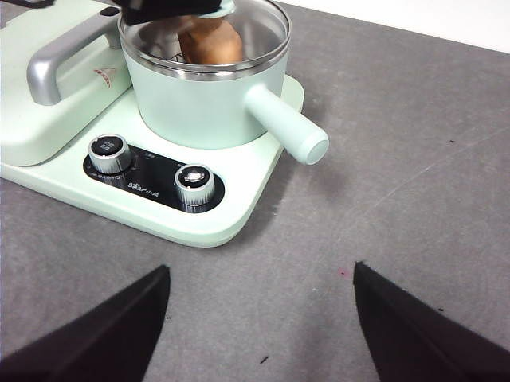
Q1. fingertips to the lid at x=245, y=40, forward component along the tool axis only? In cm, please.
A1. 30.0cm in the pointing direction.

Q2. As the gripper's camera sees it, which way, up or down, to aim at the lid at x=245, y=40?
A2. Shift up, then it points at the lid at x=245, y=40.

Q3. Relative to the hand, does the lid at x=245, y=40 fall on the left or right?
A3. Left, I think.

